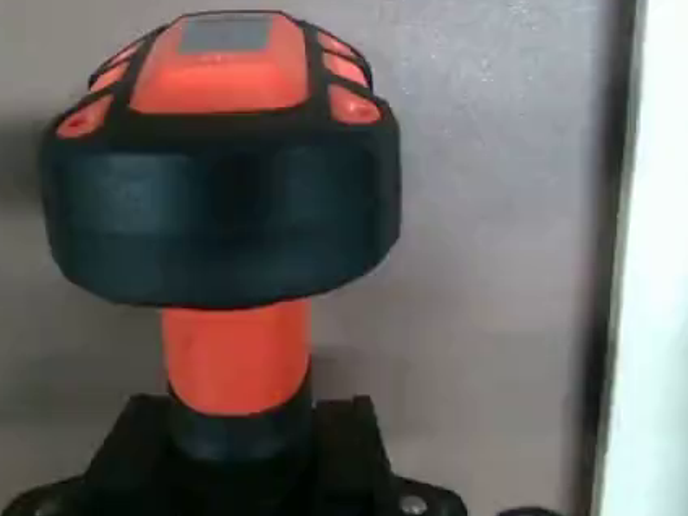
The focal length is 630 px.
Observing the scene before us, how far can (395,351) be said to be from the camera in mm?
210

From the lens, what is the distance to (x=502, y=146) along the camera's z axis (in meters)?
0.195

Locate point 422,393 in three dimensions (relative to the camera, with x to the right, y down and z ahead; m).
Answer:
(0.026, 0.045, 0.214)

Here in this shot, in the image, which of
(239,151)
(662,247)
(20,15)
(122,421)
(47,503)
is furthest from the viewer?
(662,247)

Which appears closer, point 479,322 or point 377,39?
point 377,39

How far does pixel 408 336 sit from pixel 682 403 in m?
0.093

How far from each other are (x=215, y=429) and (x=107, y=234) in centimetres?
4.3

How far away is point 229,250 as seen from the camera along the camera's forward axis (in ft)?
0.267

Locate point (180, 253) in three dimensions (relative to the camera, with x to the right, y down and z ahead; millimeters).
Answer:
(-21, -1, 81)

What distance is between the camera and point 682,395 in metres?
0.216

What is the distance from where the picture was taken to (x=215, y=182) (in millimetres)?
79

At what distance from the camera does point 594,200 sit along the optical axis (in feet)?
0.658

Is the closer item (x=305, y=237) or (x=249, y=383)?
(x=305, y=237)

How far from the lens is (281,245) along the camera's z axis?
83 millimetres

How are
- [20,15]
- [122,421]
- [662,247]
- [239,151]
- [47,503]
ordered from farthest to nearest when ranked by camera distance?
[662,247]
[20,15]
[122,421]
[47,503]
[239,151]

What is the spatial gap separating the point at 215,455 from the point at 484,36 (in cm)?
14.2

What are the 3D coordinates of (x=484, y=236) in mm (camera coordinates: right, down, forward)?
(44, -7, 202)

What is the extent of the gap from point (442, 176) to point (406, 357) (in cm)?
6.1

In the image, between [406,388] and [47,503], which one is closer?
[47,503]

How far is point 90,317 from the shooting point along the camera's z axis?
0.665 ft

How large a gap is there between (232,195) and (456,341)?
0.144m

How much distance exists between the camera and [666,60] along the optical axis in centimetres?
19.0

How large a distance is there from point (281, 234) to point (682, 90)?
0.162m
